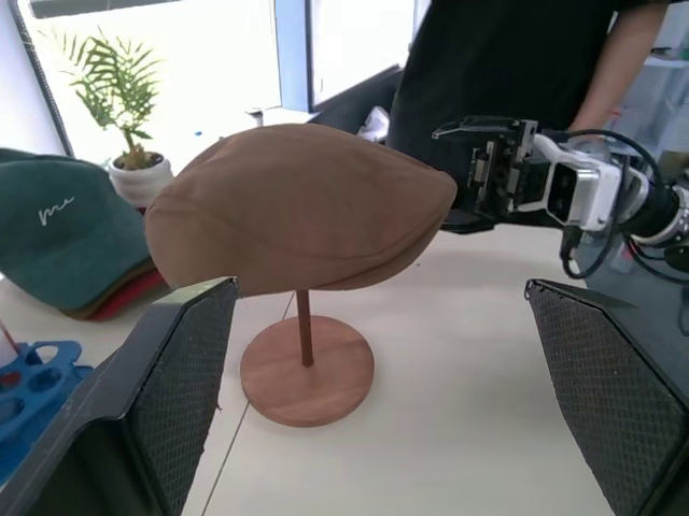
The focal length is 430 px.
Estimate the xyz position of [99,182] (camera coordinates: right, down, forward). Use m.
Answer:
(-0.323, -0.106, 0.556)

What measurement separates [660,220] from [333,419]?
0.36 meters

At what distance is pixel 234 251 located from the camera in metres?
0.28

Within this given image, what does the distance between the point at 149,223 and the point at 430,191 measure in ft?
0.65

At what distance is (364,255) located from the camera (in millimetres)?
287

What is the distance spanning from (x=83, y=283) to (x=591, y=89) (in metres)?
0.90

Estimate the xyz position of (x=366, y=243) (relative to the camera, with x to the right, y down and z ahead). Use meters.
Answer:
(0.016, -0.012, 0.288)

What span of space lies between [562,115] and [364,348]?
0.66 m

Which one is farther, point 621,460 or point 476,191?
point 476,191

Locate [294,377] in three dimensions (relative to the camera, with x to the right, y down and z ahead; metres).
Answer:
(-0.050, 0.118, 0.428)

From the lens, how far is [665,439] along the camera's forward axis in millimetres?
60

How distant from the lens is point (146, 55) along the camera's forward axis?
705 millimetres

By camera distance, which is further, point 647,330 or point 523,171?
point 523,171

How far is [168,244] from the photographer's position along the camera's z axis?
29.0cm

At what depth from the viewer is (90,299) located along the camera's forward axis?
0.49 meters

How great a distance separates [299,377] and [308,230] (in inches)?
7.89

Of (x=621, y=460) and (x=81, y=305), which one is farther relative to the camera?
(x=81, y=305)

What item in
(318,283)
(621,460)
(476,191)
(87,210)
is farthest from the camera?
(87,210)

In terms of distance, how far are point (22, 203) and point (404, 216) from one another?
45.8 centimetres

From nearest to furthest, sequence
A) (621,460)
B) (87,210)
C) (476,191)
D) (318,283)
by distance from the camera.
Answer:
(621,460)
(318,283)
(476,191)
(87,210)

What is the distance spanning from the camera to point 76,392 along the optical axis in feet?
0.20

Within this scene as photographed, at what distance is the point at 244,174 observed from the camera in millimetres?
285

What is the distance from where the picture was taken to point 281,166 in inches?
11.36
